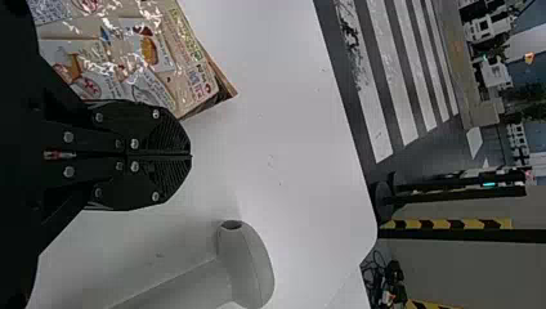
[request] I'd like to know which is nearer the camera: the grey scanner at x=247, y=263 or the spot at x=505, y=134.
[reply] grey scanner at x=247, y=263
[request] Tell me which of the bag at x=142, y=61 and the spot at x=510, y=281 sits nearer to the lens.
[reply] bag at x=142, y=61
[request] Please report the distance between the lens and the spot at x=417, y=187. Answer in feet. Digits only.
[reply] 7.9
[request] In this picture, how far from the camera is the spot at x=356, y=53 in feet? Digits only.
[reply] 7.8
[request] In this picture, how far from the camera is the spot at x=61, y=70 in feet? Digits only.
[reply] 0.5
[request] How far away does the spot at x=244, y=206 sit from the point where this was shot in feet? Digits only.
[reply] 1.0
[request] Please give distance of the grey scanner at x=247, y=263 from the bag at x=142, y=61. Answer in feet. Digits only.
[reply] 0.5
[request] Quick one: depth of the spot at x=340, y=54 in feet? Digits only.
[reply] 7.1
